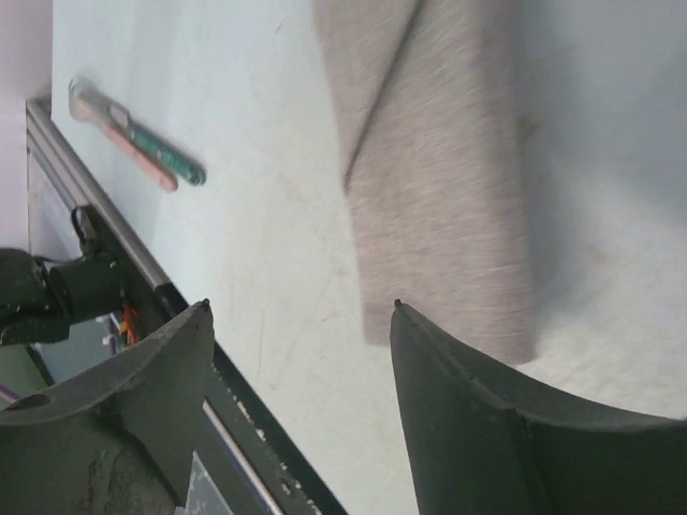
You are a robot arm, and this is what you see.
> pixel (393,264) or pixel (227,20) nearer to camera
pixel (393,264)
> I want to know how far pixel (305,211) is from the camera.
about 28.1 cm
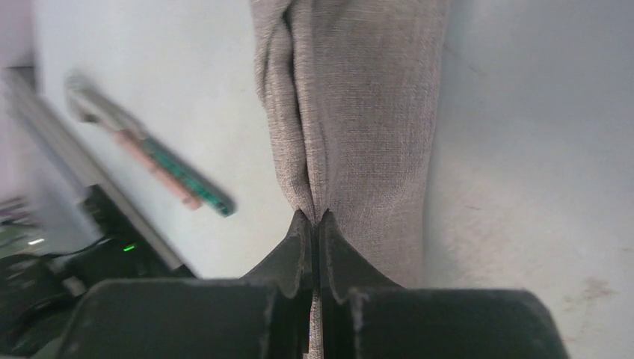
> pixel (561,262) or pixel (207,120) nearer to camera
pixel (561,262)
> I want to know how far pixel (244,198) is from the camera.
about 25.8 cm
